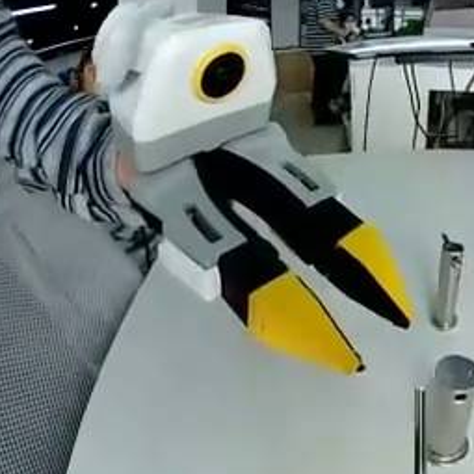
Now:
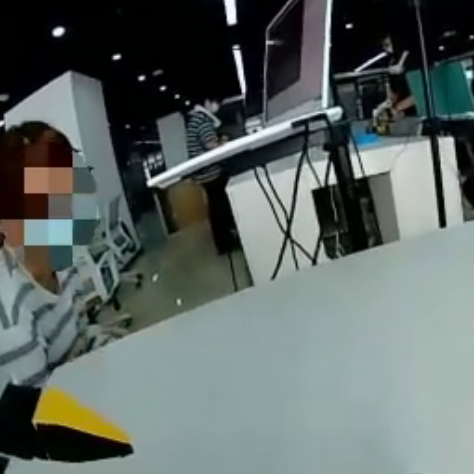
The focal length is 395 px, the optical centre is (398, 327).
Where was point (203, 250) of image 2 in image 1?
[305, 116]
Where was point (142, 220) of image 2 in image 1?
hidden
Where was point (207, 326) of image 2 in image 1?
[377, 166]
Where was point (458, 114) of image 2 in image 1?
out of view
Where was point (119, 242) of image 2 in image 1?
hidden
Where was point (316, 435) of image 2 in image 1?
out of view
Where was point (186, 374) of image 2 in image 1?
[369, 190]
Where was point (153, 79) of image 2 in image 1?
out of view
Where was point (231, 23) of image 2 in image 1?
out of view
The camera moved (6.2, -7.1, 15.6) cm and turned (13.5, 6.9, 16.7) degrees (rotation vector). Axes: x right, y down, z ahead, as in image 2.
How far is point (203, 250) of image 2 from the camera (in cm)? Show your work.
In image 1: (305, 116)
Lens distortion: too large to triangulate
Depth ≈ 365.6 cm
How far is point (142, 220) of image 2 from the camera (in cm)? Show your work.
In image 1: hidden, so can't triangulate
Depth ≈ 394.5 cm
